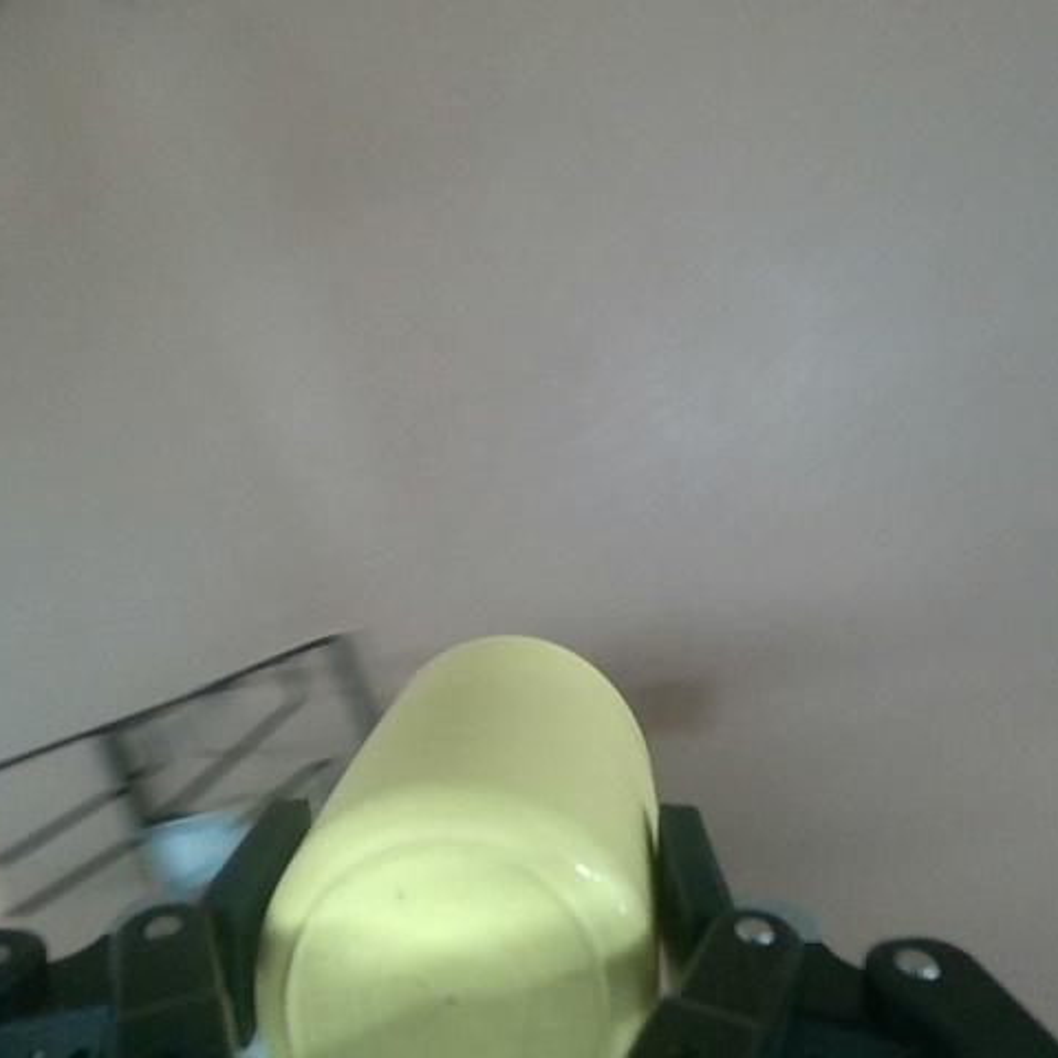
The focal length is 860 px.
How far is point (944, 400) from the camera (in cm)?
36.5
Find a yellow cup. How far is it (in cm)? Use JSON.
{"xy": [459, 913], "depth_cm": 12.5}
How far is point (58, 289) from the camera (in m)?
0.42
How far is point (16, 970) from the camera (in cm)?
10.1
